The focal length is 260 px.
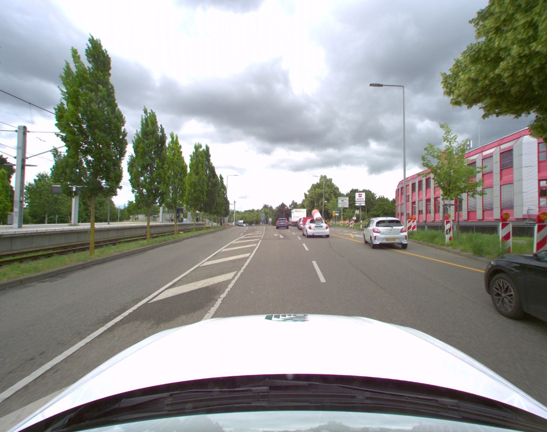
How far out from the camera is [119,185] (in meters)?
11.3

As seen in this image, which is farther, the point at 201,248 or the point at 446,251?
the point at 201,248

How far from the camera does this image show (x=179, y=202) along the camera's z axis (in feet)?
71.3

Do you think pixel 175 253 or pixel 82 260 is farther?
pixel 175 253

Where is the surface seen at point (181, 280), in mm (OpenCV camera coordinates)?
(-2183, 1516, 6326)

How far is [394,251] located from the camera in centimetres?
1097

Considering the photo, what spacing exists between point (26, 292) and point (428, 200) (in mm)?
38951

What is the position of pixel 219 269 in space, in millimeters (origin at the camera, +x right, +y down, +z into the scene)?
(-1554, 1519, 7589)

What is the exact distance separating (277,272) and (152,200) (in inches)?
496

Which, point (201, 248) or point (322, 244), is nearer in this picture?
point (201, 248)

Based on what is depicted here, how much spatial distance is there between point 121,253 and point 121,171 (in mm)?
3490

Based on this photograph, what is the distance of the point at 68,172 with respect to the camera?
1044cm

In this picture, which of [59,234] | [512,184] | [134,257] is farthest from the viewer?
[512,184]

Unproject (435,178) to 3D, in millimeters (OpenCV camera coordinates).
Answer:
(8962, -2041, 14155)

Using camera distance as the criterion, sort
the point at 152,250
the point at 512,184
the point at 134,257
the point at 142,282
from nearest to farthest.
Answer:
the point at 142,282, the point at 134,257, the point at 152,250, the point at 512,184

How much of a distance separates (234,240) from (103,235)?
39.7 ft

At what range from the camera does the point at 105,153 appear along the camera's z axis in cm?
1069

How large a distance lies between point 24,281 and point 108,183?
210 inches

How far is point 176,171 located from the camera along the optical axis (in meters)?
21.2

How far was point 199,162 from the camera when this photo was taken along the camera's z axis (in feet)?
90.1

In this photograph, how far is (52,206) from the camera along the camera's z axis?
3486 cm

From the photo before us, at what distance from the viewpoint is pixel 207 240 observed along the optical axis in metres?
17.1

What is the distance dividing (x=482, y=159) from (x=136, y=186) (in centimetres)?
2948
